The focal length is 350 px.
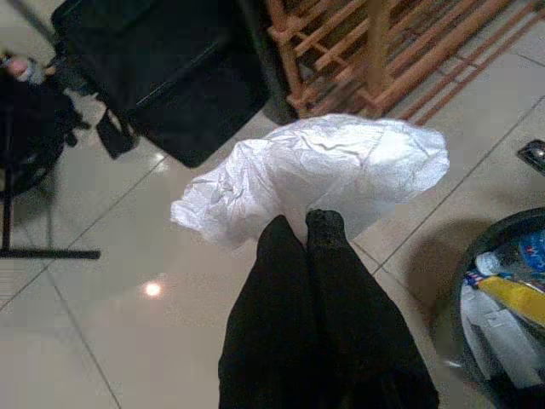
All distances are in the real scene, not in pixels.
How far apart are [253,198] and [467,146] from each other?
2.338 feet

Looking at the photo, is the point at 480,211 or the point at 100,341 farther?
the point at 100,341

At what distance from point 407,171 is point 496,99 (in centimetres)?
77.0

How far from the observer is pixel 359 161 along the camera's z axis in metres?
0.10

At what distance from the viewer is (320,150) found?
102 mm

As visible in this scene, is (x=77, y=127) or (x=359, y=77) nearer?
(x=359, y=77)

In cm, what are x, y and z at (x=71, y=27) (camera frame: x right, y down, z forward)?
(-45.3, -40.3, 77.4)

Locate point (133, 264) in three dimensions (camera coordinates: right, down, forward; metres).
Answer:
(-0.319, 0.132, 0.790)

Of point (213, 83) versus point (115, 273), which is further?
point (115, 273)

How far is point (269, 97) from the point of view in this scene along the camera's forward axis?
83.0 cm

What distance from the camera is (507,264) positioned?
0.43 meters

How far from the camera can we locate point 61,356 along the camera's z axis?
2.491 feet

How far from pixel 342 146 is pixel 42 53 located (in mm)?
1215

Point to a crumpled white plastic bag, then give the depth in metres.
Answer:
(324, 170), 0.102 metres

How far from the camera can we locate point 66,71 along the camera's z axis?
95.1cm

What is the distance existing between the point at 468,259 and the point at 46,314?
2.877ft

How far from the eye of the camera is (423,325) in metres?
0.61

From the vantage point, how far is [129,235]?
816 mm
